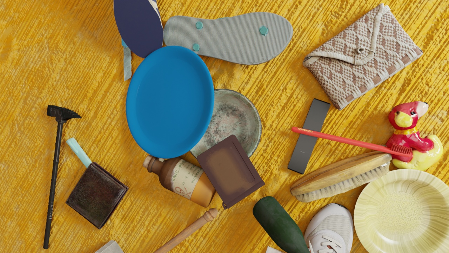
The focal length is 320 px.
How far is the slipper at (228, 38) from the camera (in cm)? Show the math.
Opposite edges: (163, 37), (291, 37)
Actual size across the line of sight ≈ 25.8 cm
Size in pixels = 291 − 163 = 128 px
Distance = focal length × actual size / size in pixels = 320 × 25.8 / 128 = 64.5 cm
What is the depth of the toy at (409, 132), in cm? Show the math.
Opposite edges: (415, 101), (415, 169)
Actual size across the line of sight ≈ 12.7 cm
Size in pixels = 169 − 101 = 68 px
Distance = focal length × actual size / size in pixels = 320 × 12.7 / 68 = 59.8 cm
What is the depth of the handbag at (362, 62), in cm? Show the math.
Opposite edges: (321, 87), (403, 29)
Actual size across the line of sight ≈ 18.9 cm
Size in pixels = √((403 − 321)² + (87 − 29)²) = 100 px
Distance = focal length × actual size / size in pixels = 320 × 18.9 / 100 = 60.5 cm
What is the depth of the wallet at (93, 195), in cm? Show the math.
Opposite edges: (111, 174), (81, 215)
Actual size across the line of sight ≈ 11.0 cm
Size in pixels = √((111 − 81)² + (215 − 174)²) = 51 px
Distance = focal length × actual size / size in pixels = 320 × 11.0 / 51 = 69.0 cm
